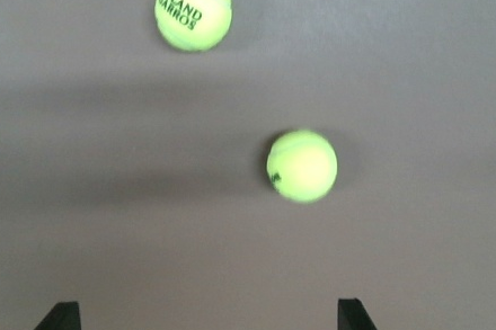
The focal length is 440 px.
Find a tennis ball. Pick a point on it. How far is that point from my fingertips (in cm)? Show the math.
Where the fingertips would meet: at (209, 308), depth ≈ 16.4 cm
Tennis ball: at (194, 12), depth ≈ 36.1 cm
Forward = object depth - fingertip depth = 36.1 - 16.4 = 19.7 cm
Right of the fingertips ≈ -2.5 cm
Down from the fingertips ≈ -17.3 cm
Distance = √(forward² + right² + down²) = √(19.7² + (-2.5)² + (-17.3)²) = 26.3 cm
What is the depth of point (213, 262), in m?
0.48
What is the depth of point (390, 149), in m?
0.45
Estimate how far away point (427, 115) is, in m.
0.44
